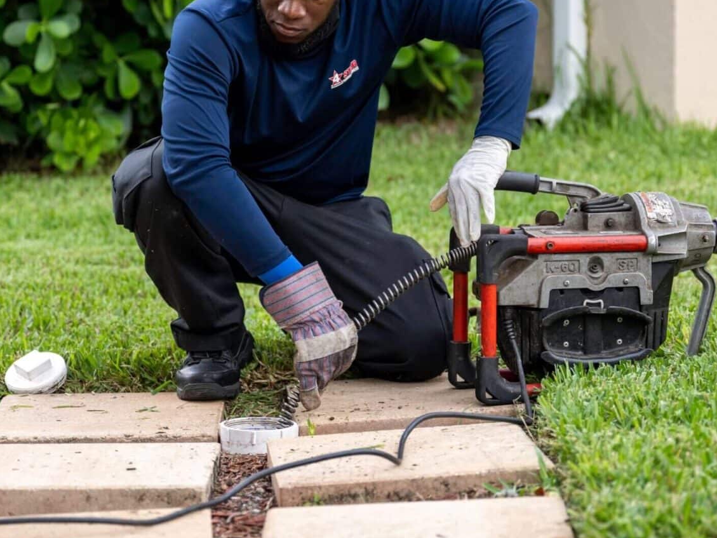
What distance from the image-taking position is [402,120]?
25.2 feet

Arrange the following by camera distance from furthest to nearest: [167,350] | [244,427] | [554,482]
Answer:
[167,350] → [244,427] → [554,482]

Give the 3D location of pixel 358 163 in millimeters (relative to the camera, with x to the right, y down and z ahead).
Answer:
(0, -274, 3741)

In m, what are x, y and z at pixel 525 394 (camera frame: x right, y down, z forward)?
(0.37, 0.28, 3.18)

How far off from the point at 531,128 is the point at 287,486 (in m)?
4.70

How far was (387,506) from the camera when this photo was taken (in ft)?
8.55

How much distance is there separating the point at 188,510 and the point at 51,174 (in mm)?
4395

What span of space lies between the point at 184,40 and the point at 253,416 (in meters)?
0.88

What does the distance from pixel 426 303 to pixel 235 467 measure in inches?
30.2

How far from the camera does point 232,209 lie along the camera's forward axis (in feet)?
10.5

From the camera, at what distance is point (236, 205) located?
320 centimetres

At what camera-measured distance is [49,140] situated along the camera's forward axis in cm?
646

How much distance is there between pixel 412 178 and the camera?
6229 mm

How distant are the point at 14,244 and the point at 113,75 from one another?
1527 millimetres

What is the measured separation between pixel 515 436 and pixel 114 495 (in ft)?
2.68

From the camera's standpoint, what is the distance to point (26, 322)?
413 centimetres

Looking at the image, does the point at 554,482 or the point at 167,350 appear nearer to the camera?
the point at 554,482

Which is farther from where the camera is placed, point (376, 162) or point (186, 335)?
point (376, 162)

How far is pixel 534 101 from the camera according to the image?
760 cm

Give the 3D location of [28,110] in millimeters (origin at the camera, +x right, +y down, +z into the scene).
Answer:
(-1510, -728, 6626)

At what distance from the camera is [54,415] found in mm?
3364

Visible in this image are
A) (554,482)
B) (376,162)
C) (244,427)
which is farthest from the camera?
(376,162)
